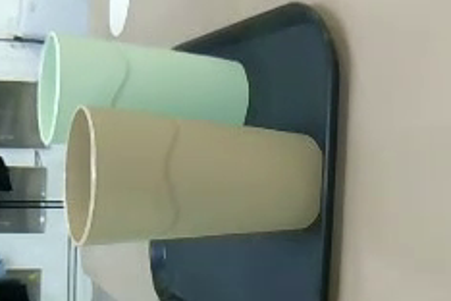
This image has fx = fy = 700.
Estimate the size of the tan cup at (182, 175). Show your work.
True span ≈ 16.8 cm
Edges: (66, 175), (322, 175)
Span in the image = 322 − 66 = 256 px
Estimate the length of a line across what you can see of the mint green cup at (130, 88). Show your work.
True span ≈ 17.0 cm
Edges: (37, 88), (247, 88)
Span in the image = 247 − 37 = 210 px
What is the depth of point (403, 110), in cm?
38.3
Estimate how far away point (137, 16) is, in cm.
83.3
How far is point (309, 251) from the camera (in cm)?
47.2
